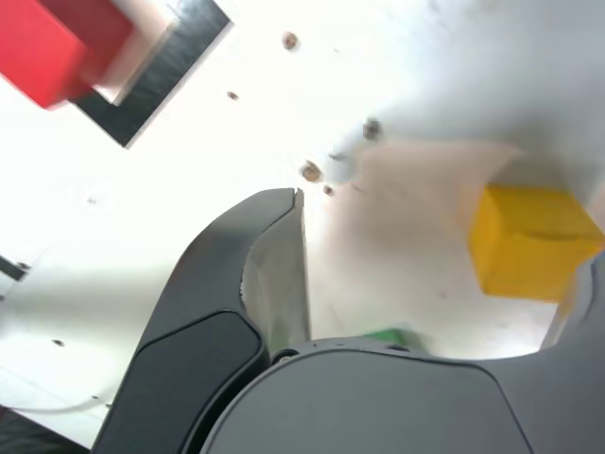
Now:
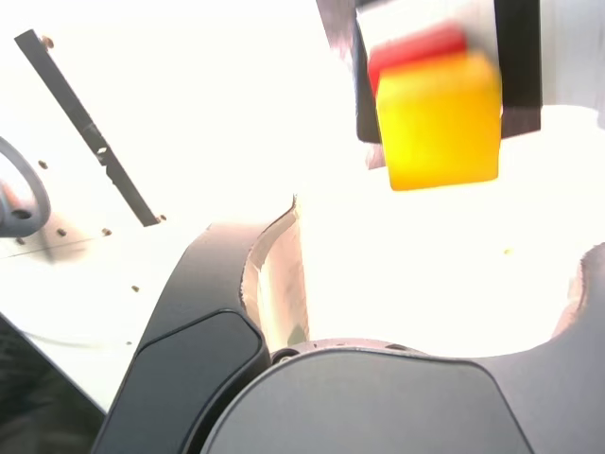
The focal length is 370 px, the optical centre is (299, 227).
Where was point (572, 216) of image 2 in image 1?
[341, 98]
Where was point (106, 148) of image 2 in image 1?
out of view
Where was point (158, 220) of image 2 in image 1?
[22, 270]
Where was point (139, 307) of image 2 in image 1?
[75, 360]
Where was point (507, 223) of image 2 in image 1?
[286, 139]
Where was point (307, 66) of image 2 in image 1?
out of view
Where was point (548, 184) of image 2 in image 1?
[288, 73]
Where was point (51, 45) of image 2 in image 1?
out of view
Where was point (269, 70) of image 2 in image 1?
out of view
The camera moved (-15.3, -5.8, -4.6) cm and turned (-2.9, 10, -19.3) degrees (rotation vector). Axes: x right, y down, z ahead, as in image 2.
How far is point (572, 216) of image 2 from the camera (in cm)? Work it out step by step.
Same point in image 1: (341, 98)
Lens distortion: small
With the camera's turn undone = (341, 98) rotated by (2.9, -10, 19.3) degrees = (321, 90)
Shift in x = 321 - 572 = -251 px
Pixels from centre = 321 - 299 = 22 px
Depth = (focal length * move right - pixels from centre * move ahead) / shift = (370 * (-15.3) - 22 * (-4.6)) / (-251) = (-5661 - (-101.2)) / (-251) = -5559.8 / (-251) = 22.2 cm
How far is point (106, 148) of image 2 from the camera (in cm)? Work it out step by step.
Same point in image 1: out of view, so can't triangulate
Estimated depth ≈ 26.9 cm
